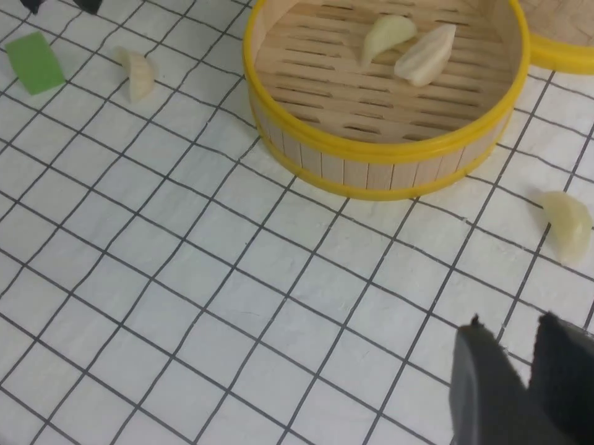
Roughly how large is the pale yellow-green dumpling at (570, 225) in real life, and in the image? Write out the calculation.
True size ~ 5.2 cm
Opposite edges: (560, 191), (581, 259)
Size in pixels = sqrt((581 - 560)**2 + (259 - 191)**2) = 71 px
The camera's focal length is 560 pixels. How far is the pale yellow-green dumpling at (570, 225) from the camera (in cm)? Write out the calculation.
Depth = focal length * true size / size in pixels = 560 * 5.2 / 71 = 41.0 cm
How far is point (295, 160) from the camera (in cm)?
44.7
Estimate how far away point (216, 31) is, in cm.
54.8
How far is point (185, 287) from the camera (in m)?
0.43
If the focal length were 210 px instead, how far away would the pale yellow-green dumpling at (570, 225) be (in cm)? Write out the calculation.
Depth = focal length * true size / size in pixels = 210 * 5.2 / 71 = 15.4 cm
